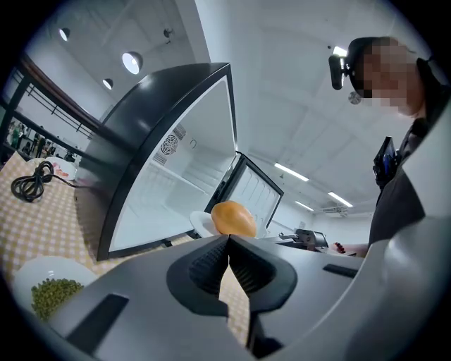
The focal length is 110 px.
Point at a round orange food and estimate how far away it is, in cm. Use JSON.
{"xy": [230, 217], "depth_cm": 18.8}
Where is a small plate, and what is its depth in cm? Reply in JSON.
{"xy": [202, 223], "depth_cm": 18.3}
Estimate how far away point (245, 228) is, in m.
0.19
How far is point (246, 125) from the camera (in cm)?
277.9
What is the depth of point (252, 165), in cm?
56.3
